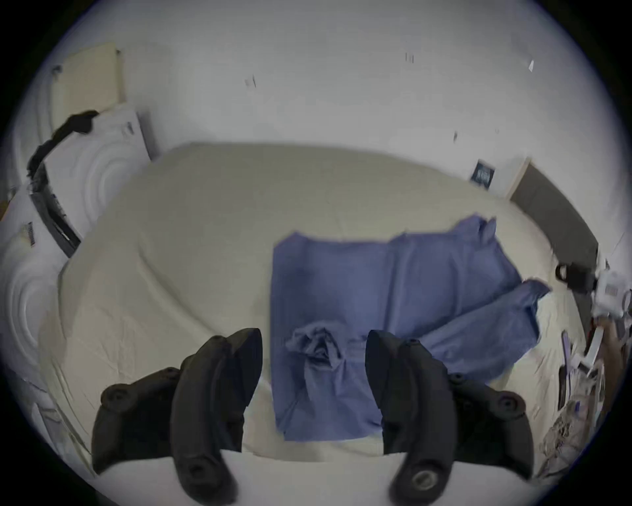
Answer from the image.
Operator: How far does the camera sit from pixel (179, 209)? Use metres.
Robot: 0.365 m
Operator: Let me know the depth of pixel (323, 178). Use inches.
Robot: 19.7 in
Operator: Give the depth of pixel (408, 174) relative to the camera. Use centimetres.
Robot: 61.9 cm
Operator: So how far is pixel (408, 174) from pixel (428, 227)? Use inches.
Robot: 12.8 in
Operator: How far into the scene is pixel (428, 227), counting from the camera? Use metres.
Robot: 0.411 m
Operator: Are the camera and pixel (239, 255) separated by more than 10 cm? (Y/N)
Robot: Y
